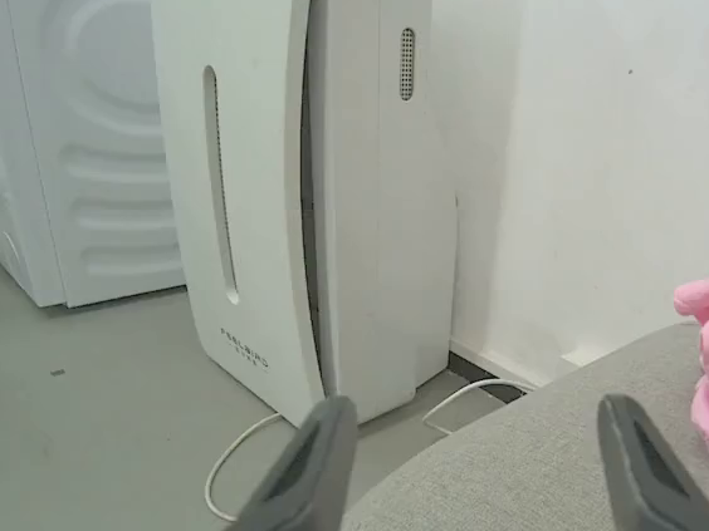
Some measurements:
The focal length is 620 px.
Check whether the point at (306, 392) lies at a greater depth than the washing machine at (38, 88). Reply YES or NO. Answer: NO
